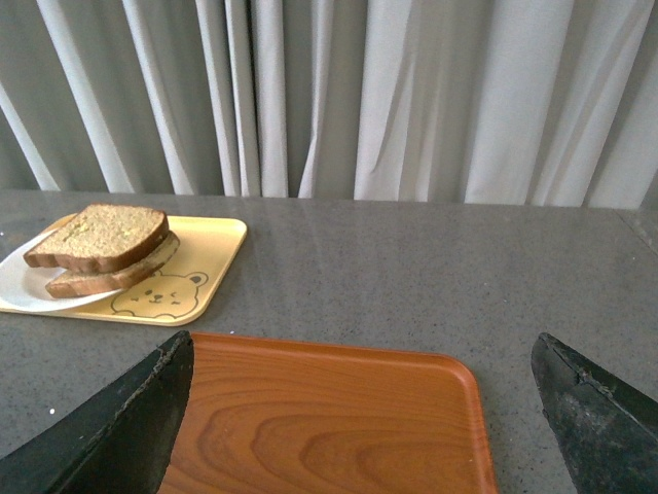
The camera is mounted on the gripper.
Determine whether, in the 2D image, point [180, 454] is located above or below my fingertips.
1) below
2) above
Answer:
1
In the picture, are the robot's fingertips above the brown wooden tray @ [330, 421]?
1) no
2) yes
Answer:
2
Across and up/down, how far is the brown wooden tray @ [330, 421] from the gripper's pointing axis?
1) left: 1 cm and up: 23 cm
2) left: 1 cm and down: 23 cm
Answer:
2
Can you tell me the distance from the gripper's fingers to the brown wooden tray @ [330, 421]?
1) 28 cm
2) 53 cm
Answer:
1
